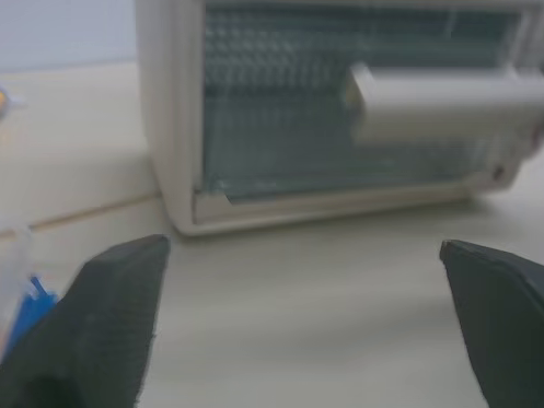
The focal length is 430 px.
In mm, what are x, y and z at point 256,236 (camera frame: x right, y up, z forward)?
(-12, -26, 333)

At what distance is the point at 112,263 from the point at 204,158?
0.730 feet

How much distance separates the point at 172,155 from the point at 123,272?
0.230 meters

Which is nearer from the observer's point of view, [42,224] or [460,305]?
[460,305]

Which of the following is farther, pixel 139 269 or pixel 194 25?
pixel 194 25

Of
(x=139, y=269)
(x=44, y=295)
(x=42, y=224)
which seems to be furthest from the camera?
(x=42, y=224)

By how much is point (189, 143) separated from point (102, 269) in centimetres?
21.7

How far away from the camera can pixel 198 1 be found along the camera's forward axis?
0.771ft

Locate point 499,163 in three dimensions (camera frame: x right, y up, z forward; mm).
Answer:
(202, 36, 382)

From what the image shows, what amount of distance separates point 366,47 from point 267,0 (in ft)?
0.254

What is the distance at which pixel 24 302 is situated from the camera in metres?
0.233

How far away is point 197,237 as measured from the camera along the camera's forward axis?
327 millimetres

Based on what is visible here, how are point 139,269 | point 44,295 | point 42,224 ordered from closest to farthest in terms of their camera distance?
point 139,269 → point 44,295 → point 42,224

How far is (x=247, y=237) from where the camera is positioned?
33.1 cm

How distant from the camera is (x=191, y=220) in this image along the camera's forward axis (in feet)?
1.029

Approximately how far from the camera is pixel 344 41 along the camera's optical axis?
28.4 cm

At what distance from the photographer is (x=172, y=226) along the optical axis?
1.098ft

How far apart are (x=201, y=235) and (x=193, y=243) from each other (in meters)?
0.010

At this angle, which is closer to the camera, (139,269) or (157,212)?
(139,269)

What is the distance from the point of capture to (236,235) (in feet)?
1.091

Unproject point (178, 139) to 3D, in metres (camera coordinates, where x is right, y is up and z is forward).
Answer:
(-0.060, 0.042, 0.282)

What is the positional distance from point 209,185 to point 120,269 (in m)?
0.234

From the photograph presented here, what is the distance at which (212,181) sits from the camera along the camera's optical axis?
0.307 metres
